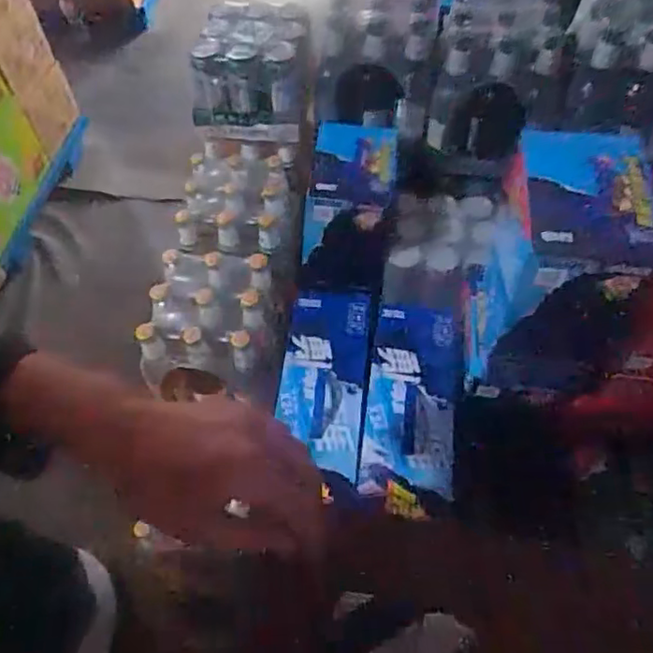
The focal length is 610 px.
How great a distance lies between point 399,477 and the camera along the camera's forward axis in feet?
2.798

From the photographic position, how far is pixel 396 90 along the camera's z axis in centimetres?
105.7

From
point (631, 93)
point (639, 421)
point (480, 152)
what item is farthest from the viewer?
point (480, 152)

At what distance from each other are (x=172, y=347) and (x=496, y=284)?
50.5cm

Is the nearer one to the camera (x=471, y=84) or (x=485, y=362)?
(x=485, y=362)

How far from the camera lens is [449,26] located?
995mm

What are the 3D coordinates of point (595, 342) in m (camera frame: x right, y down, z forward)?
(0.342, 0.019, 0.805)

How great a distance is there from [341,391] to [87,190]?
5.338 feet

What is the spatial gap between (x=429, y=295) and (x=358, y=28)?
0.459 metres

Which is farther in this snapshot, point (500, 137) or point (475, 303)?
point (500, 137)

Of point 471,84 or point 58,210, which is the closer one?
point 471,84

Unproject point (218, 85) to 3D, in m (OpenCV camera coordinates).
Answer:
(-0.194, -0.432, 1.054)

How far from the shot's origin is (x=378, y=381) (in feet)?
3.044

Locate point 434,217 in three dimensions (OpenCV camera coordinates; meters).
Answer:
(0.194, -0.199, 1.107)

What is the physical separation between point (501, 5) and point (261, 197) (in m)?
0.526

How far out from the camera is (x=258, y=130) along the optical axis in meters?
1.107

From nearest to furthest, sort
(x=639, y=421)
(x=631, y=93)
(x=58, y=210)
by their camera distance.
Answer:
(x=639, y=421)
(x=631, y=93)
(x=58, y=210)

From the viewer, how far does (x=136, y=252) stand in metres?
1.953

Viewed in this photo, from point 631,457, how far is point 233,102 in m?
0.852

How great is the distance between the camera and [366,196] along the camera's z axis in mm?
1014

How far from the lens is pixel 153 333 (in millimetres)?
915

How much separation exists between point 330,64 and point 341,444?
0.639m

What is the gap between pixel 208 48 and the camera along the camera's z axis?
3.375 feet
